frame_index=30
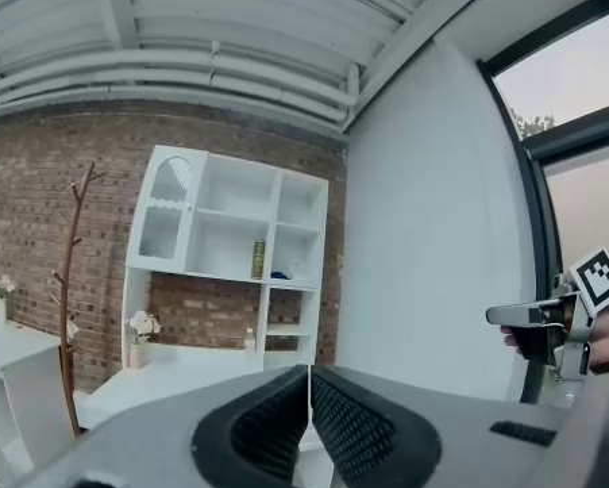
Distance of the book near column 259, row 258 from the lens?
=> 108.5 centimeters
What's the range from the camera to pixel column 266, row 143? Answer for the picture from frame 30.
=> 149.1 centimeters
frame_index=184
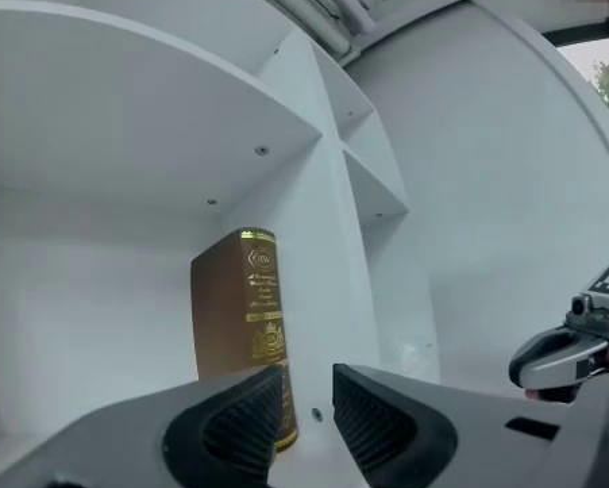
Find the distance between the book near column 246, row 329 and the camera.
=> 16.6 centimeters
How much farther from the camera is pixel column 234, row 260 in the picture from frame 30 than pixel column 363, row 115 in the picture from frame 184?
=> 68.7 centimeters
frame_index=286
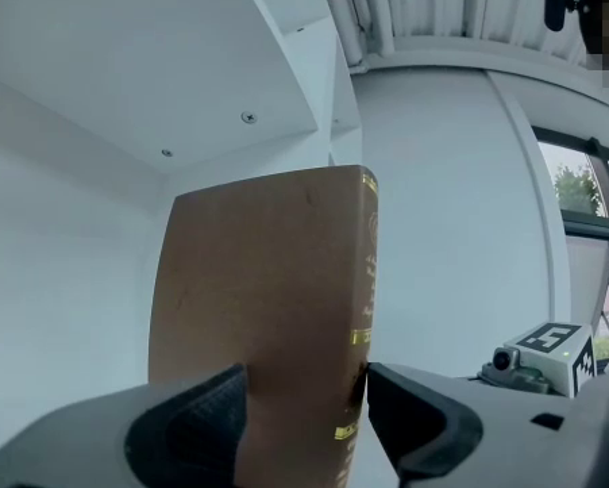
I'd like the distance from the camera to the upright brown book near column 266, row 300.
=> 8.6 centimeters
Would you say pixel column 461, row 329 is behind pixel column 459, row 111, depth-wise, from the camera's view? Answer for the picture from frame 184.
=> Nope
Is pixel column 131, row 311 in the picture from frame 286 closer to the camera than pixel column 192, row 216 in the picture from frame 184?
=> Yep
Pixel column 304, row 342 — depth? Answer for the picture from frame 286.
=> 7.6 centimeters
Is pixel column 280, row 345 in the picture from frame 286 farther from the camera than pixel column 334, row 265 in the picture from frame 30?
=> Nope
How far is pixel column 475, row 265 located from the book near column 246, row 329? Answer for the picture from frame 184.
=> 70.9 centimeters
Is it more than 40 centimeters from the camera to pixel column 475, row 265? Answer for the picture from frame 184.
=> Yep
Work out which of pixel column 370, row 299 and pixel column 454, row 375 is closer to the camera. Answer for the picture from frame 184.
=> Pixel column 370, row 299
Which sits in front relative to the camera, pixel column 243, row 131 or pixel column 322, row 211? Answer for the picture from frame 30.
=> Pixel column 322, row 211
